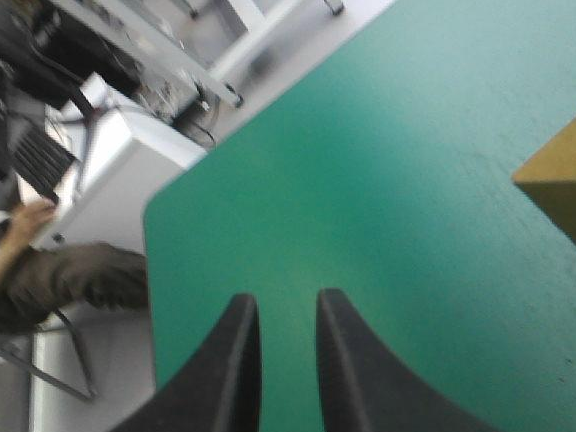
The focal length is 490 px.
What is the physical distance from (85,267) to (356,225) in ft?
3.123

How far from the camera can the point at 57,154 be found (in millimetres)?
1288

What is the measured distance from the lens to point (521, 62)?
1.494 feet

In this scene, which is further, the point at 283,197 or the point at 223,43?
the point at 223,43

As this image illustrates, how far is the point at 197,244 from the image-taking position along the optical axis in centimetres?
58.9

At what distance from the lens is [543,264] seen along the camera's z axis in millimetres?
370

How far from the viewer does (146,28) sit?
159.5cm

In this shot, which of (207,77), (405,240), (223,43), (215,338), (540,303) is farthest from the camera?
(223,43)

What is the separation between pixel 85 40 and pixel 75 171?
88.3 centimetres

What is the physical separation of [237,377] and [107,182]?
4.061 feet

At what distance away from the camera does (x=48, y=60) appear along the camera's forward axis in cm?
191.3

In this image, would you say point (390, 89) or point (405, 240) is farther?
point (390, 89)

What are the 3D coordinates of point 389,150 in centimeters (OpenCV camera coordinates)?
(10.1, -6.6, 49.4)

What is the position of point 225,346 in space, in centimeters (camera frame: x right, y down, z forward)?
(-1.1, 2.4, 9.1)

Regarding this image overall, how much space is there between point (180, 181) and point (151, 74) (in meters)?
1.582

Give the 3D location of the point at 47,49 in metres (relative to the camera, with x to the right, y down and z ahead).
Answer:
(-0.929, -0.645, 1.892)

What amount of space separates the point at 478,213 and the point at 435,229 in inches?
1.45

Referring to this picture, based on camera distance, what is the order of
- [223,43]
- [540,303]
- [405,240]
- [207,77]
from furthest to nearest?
[223,43] > [207,77] > [405,240] > [540,303]

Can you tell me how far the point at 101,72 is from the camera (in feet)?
6.481

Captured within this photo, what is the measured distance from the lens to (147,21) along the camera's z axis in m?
1.592

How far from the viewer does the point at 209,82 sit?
1.793 meters

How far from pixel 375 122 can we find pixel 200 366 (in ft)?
1.529

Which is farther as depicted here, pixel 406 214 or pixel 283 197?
pixel 283 197
